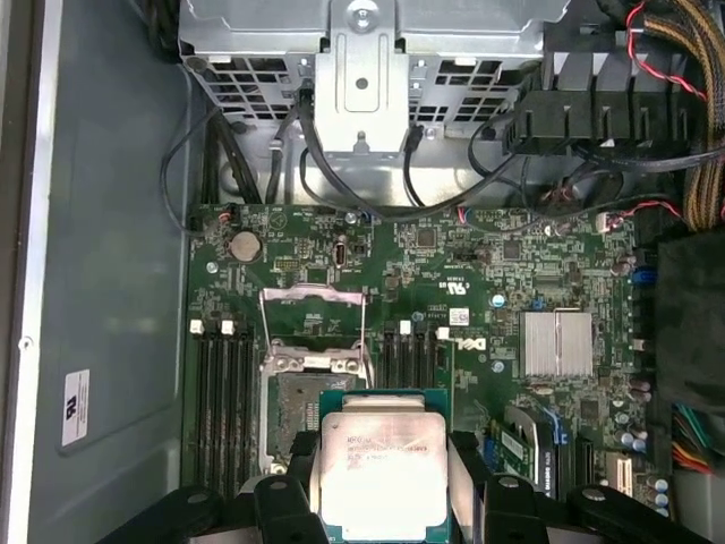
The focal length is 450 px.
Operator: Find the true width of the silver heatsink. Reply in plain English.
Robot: The estimated width of the silver heatsink is 4.6 cm.
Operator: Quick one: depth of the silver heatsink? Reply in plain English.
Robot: Looking through the camera, the silver heatsink is about 29.1 cm away.
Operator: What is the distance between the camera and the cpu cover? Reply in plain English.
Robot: From the lens, the cpu cover is about 30.4 cm away.
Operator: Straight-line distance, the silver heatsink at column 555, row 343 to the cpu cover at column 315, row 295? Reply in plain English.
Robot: The distance separating the silver heatsink and the cpu cover is roughly 16.1 cm.
